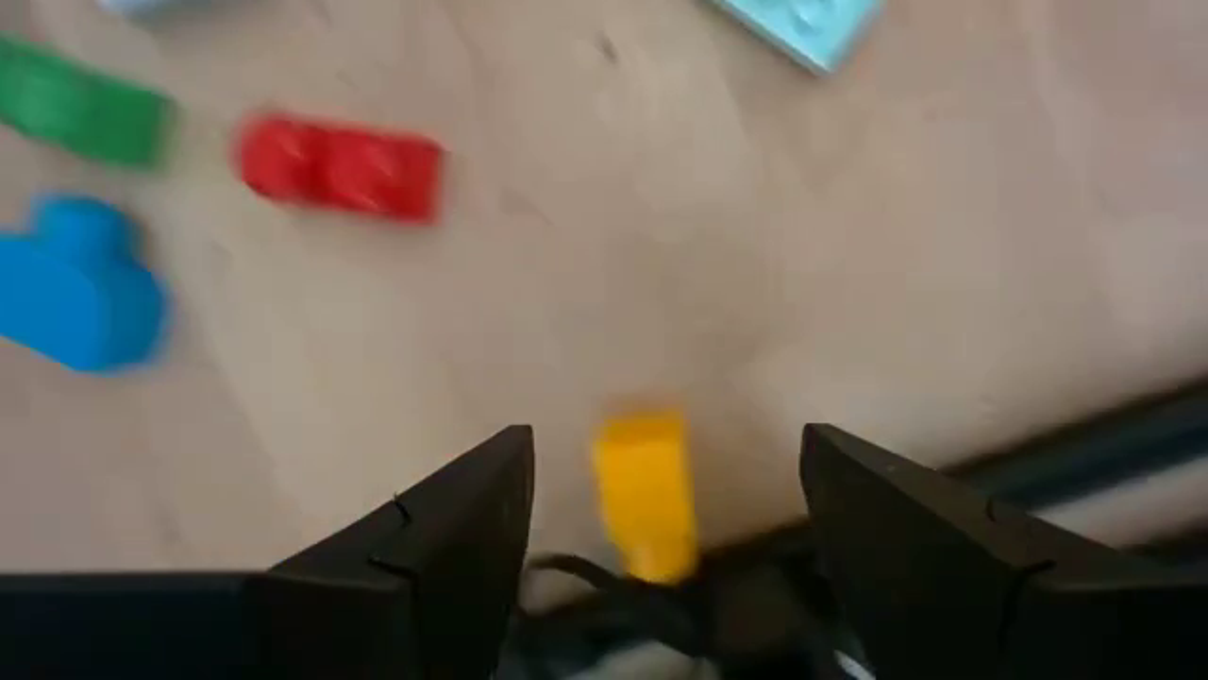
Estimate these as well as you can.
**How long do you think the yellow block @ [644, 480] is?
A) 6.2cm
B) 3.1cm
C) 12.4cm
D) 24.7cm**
A

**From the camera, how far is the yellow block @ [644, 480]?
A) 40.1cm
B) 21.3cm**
B

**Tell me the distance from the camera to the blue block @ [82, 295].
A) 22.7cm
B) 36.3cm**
A

